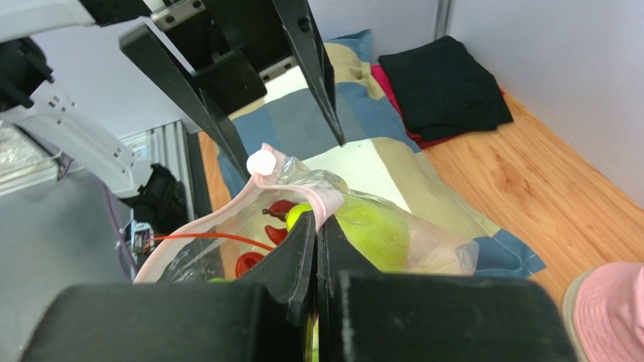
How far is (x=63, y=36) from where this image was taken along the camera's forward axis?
0.669 meters

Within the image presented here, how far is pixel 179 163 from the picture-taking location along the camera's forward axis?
2.593 ft

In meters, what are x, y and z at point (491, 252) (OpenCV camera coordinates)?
(0.232, 0.097, 0.478)

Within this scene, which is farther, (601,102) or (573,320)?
(601,102)

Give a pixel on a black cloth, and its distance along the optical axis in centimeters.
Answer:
[445,88], 75.5 centimeters

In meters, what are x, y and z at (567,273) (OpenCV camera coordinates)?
(0.382, 0.144, 0.543)

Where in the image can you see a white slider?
[260, 162]

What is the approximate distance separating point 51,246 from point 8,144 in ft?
1.143

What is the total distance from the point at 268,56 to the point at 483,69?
2.265 ft

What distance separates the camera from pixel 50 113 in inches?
17.29

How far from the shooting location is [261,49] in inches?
9.98

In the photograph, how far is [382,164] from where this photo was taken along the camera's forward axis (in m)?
0.518

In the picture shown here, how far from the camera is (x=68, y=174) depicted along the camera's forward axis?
0.810m

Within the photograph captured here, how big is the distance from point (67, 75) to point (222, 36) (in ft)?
2.260

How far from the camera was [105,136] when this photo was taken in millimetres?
511

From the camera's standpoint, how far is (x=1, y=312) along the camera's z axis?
61.7 centimetres

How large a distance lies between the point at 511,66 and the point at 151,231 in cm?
82.8

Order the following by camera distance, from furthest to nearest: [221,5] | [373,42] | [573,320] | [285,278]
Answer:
[373,42] > [573,320] > [221,5] > [285,278]

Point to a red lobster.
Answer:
(256, 257)

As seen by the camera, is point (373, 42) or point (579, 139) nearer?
point (579, 139)
